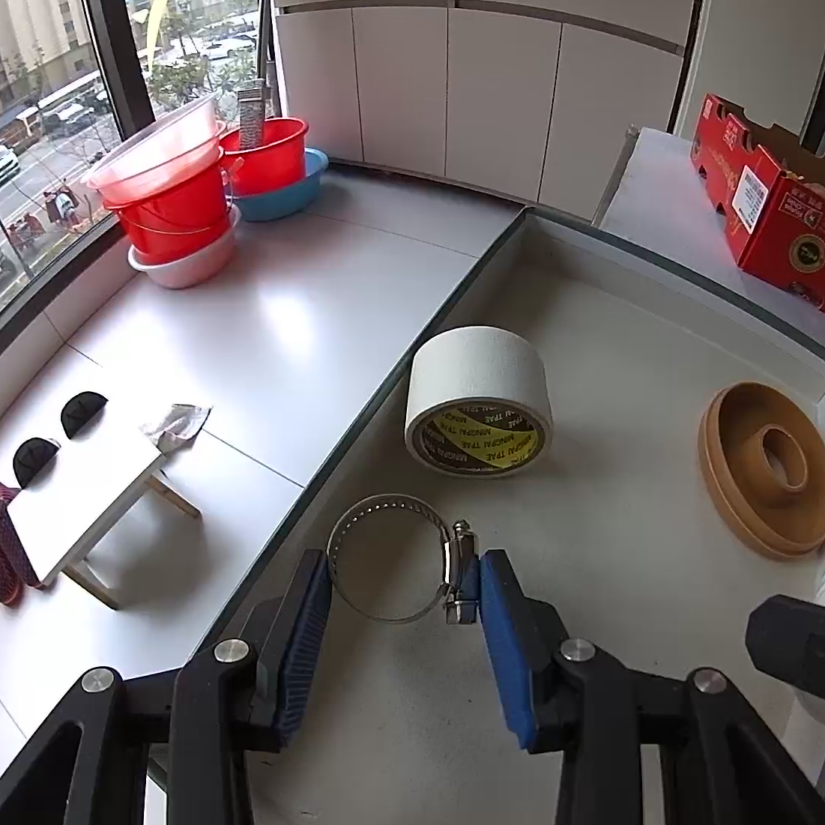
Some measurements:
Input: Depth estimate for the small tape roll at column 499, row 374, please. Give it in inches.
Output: 5.2 inches
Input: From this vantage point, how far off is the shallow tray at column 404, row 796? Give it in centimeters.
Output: 11.1 centimeters
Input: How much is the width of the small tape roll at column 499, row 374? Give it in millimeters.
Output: 43 millimeters
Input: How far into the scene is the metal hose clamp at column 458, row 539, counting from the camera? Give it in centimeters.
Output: 12.8 centimeters
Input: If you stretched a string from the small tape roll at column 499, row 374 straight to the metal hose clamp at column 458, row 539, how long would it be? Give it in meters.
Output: 0.049 meters
